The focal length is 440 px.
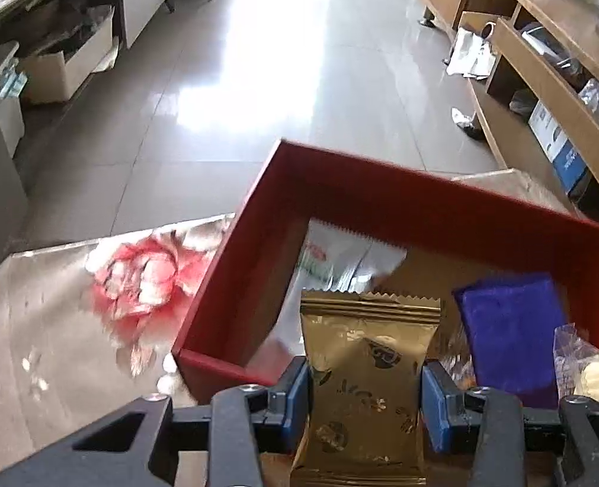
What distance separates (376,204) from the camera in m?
0.331

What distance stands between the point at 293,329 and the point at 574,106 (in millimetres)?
549

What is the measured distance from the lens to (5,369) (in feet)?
0.834

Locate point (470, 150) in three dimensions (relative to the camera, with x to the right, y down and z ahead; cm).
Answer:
(38.5, -21.8, 94.3)

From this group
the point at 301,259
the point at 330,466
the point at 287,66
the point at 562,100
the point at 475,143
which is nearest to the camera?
the point at 330,466

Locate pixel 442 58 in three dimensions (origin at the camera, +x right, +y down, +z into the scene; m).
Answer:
(0.448, -0.616, 1.305)

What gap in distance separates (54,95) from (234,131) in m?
0.393

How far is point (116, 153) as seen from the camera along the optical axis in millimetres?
840

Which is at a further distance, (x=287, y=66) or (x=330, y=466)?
(x=287, y=66)

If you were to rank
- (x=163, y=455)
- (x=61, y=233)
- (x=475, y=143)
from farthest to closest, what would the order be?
(x=475, y=143)
(x=61, y=233)
(x=163, y=455)

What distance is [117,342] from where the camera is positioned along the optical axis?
0.278 metres

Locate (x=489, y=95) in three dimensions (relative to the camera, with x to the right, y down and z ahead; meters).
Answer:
(0.409, -0.334, 0.871)

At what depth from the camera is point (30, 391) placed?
0.247m

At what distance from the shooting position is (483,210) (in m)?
0.307

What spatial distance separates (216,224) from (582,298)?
1.008ft

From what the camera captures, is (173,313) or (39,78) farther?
(39,78)

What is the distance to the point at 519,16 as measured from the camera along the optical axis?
72.6cm

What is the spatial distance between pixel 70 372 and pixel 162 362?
0.220ft

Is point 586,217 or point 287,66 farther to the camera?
point 287,66

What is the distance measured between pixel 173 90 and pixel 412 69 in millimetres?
684

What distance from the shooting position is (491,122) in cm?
79.9

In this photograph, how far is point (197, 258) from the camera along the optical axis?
1.079 feet

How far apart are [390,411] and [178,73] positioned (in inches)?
44.33
